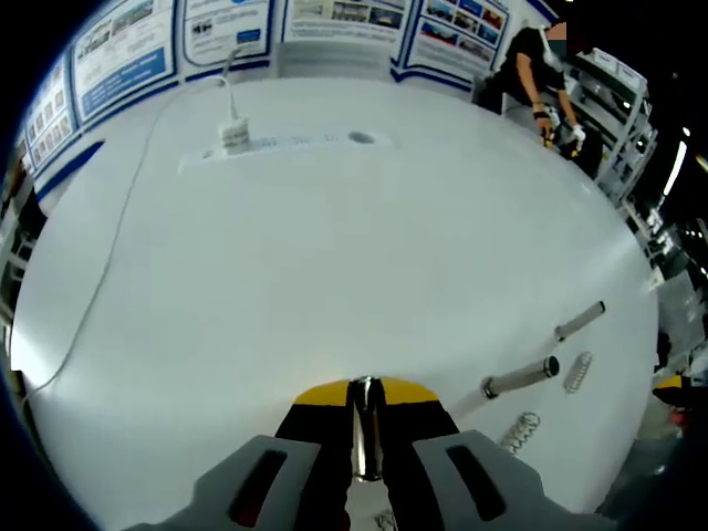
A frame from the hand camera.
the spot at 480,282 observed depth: 18 centimetres.
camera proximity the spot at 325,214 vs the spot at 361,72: The spot at 325,214.
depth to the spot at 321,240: 18 centimetres.
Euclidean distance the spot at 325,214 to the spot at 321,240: 3 centimetres.
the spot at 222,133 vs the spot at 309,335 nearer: The spot at 309,335.
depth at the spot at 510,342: 15 centimetres.
